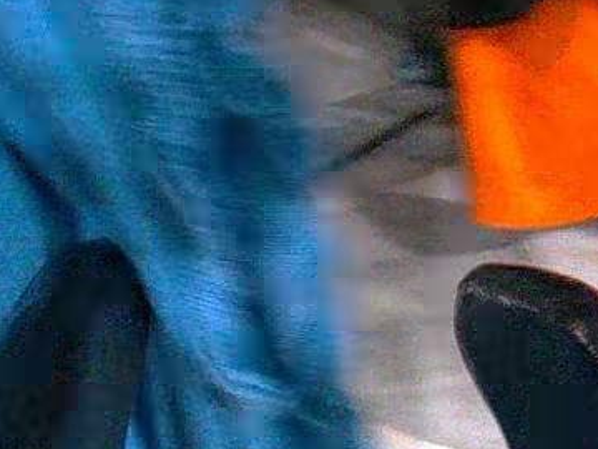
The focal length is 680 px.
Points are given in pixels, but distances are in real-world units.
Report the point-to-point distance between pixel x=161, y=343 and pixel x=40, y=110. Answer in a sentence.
I get 3.3 centimeters.
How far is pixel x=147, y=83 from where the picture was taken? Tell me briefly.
7.2 centimeters.
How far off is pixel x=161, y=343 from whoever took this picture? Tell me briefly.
8.7 centimeters, roughly.
